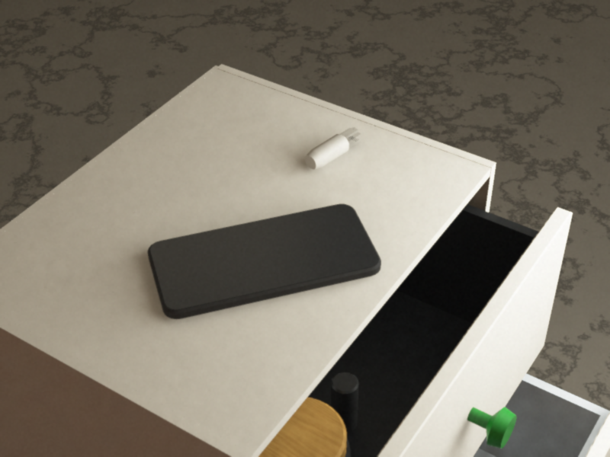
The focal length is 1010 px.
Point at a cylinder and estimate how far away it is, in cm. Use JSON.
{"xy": [345, 398], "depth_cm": 72.8}
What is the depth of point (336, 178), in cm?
74.3
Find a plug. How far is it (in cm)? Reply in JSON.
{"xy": [332, 148], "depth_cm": 74.9}
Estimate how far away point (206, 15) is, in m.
2.160
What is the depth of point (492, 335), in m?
0.654
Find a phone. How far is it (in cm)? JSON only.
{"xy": [261, 260], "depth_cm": 66.6}
